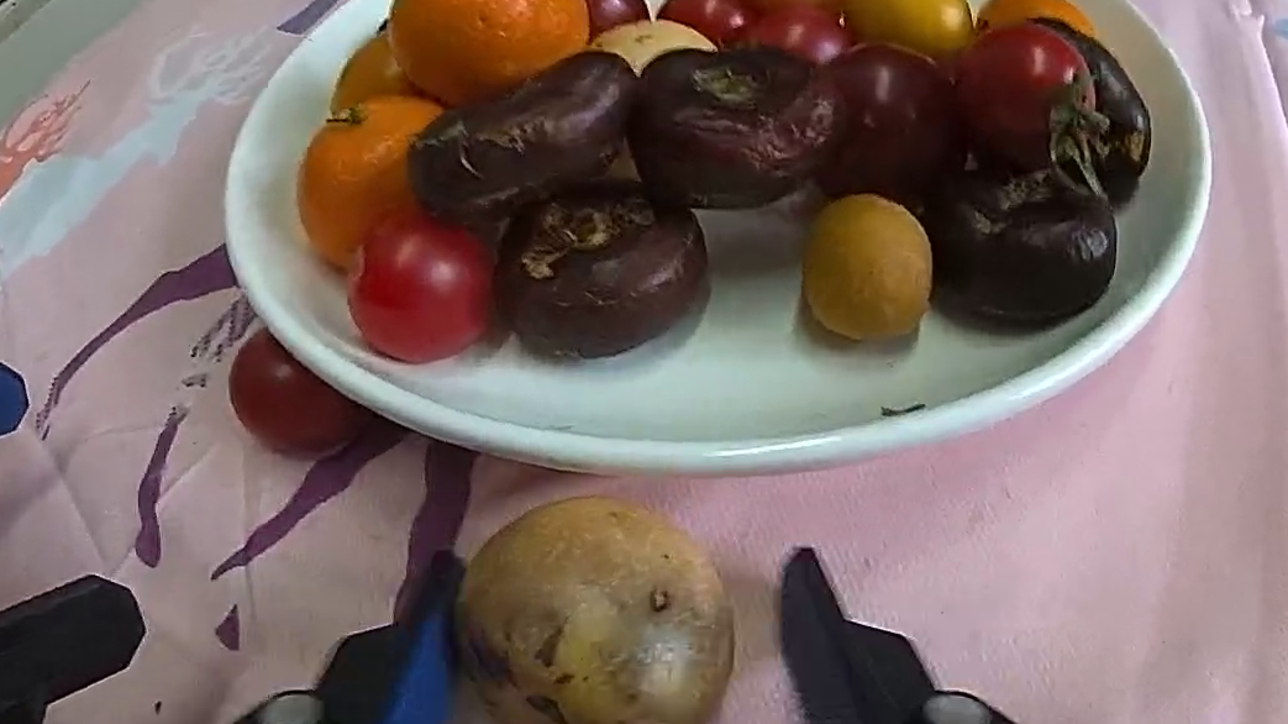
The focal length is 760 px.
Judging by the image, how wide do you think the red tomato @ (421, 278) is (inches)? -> 1.1 inches.
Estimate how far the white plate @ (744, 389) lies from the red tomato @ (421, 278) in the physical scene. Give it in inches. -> 2.5 inches.
